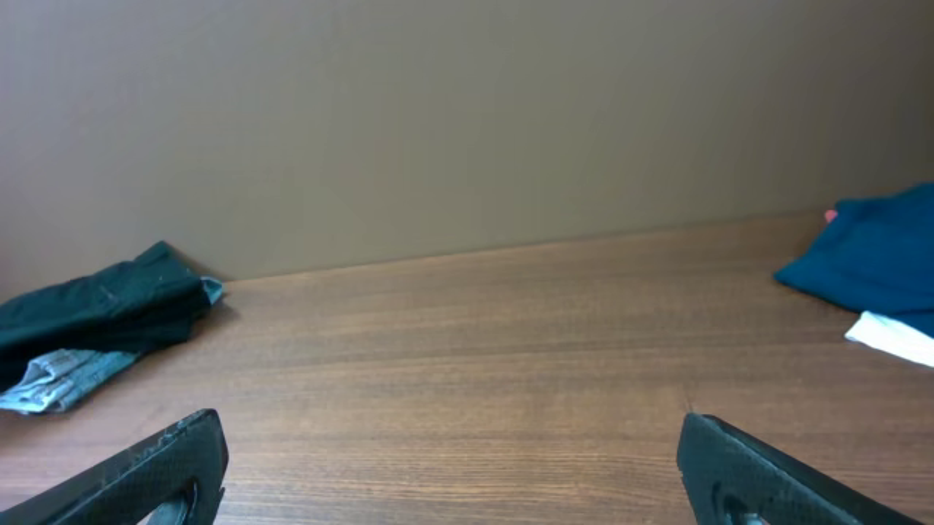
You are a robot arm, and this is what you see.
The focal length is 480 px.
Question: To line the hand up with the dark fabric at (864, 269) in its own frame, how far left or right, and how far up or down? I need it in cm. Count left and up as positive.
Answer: (-31.8, -8.9)

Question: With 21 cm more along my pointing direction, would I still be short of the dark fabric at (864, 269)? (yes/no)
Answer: Yes.

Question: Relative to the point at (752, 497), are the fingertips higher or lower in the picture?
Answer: Higher.

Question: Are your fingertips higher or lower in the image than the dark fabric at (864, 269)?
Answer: Lower.

